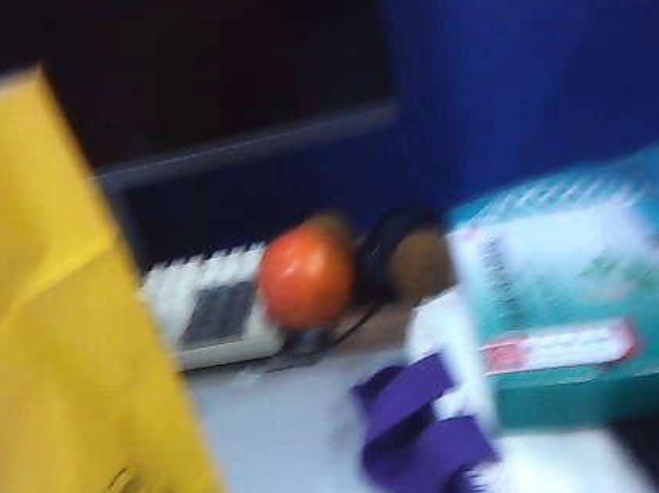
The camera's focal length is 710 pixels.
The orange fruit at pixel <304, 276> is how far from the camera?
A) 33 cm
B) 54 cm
B
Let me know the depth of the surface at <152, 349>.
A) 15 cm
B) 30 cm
B
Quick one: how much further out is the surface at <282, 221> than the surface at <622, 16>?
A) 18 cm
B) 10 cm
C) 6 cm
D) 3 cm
B
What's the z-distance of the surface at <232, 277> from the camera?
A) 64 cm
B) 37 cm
A
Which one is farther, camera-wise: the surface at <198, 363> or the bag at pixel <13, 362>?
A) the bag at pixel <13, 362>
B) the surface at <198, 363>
B
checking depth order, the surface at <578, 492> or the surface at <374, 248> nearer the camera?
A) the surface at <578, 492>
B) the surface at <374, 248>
A
